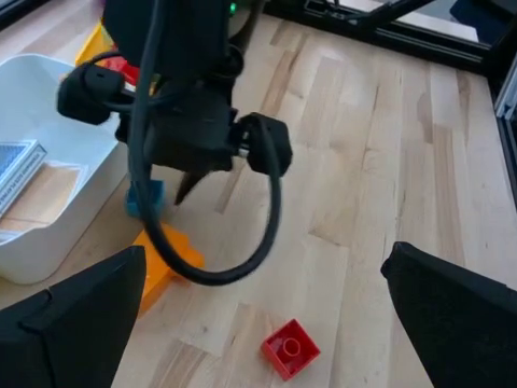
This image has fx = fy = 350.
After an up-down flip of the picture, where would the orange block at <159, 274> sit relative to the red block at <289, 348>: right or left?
Left.
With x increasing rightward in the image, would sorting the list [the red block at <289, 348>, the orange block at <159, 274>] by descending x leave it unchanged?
Yes.
